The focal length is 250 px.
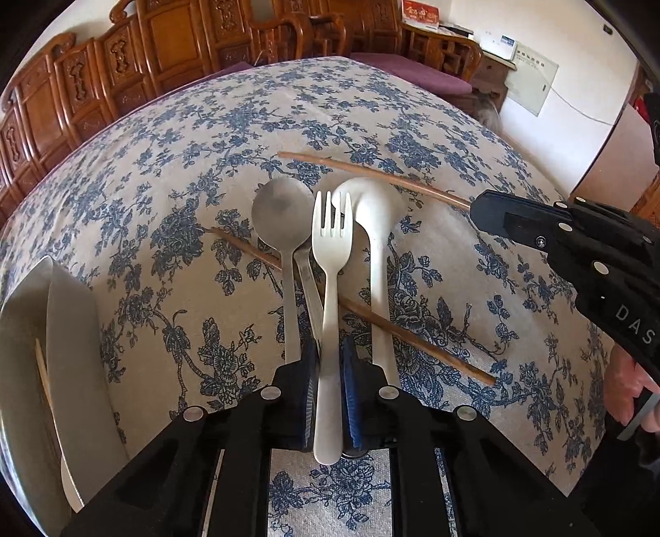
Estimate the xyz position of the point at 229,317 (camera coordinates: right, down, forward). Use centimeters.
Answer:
(-5.8, 2.1, 13.9)

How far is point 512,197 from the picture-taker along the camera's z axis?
9.2cm

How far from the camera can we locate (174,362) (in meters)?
0.124

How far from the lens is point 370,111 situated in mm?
267

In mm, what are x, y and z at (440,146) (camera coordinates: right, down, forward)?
(124, -150, 236)

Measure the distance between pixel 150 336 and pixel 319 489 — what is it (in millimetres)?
134

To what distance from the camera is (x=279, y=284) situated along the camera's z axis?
5.89 inches

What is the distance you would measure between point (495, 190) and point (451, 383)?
0.198 m

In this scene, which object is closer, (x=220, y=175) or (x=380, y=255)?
(x=380, y=255)

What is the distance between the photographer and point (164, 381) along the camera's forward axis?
117mm

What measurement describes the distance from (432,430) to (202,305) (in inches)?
5.40

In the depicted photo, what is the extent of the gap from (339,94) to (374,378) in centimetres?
37.1

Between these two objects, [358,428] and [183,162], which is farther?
[183,162]

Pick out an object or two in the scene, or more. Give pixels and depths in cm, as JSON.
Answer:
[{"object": "white ladle-shaped spoon", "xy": [378, 231], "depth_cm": 14.9}, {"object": "white fork", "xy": [331, 264], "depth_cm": 14.9}, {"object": "metal spoon", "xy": [284, 215], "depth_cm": 16.3}, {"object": "tablecloth", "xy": [206, 136], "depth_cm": 23.7}]

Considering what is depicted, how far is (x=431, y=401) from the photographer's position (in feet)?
0.389

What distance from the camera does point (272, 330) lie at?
136 mm

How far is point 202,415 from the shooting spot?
0.214ft

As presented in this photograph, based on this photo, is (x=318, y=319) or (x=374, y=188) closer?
(x=318, y=319)
